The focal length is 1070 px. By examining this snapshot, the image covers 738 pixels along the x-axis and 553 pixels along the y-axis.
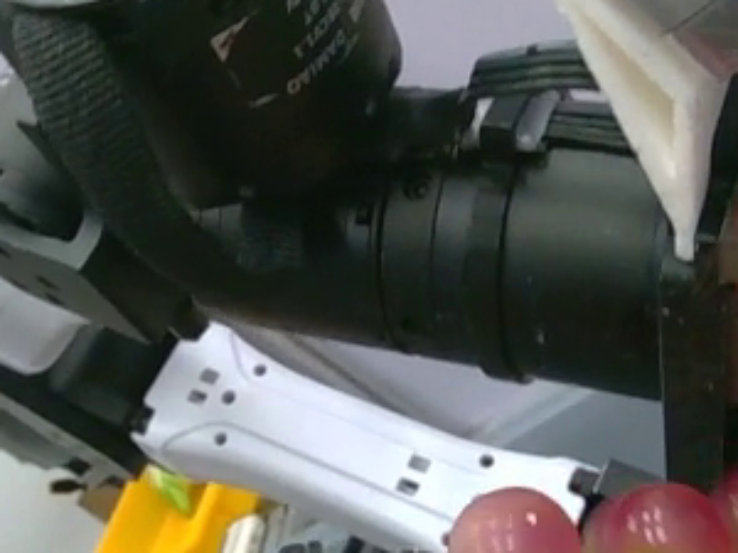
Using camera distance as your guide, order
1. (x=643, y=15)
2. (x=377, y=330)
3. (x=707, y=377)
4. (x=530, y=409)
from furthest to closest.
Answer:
1. (x=530, y=409)
2. (x=377, y=330)
3. (x=707, y=377)
4. (x=643, y=15)

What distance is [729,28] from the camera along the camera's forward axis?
133 mm

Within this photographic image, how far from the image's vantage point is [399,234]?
202 mm

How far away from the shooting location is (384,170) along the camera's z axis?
0.205m

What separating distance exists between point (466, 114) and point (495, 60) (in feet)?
0.045

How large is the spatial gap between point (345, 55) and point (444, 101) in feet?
0.099

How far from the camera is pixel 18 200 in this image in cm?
24.2

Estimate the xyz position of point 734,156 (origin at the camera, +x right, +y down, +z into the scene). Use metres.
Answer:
(0.054, -0.018, 0.158)

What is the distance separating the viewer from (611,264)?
18.5cm

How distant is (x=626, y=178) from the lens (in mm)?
187

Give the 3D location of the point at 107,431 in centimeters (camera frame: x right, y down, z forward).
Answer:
(-11.6, 6.9, 47.5)

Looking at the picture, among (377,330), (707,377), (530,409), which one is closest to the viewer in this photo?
(707,377)

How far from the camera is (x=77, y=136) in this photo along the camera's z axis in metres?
0.182

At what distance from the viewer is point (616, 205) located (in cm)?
18.6

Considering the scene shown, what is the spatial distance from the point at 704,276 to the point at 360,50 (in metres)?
0.069

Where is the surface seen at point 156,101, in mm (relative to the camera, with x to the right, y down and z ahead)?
(-34, -28, 171)

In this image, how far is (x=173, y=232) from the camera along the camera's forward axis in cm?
20.7

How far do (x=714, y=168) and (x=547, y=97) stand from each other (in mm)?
49

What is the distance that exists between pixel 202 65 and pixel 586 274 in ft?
0.244

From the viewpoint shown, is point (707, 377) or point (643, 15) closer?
point (643, 15)

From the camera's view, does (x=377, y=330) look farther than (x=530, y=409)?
No

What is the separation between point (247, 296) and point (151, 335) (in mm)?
47
